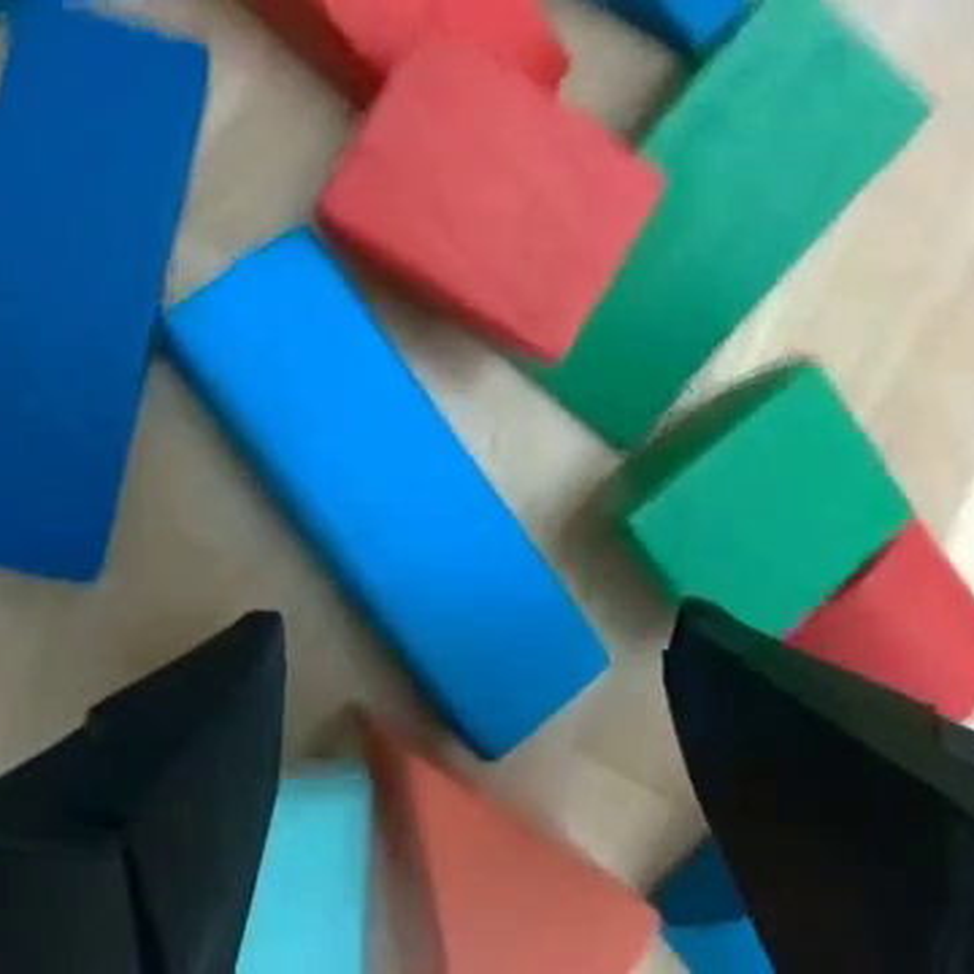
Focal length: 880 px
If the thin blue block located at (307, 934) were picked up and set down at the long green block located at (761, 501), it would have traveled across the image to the right.
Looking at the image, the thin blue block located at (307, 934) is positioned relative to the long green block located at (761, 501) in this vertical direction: down.
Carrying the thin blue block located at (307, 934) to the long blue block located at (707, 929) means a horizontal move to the right in the frame.
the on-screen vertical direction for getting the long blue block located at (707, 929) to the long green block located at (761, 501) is up
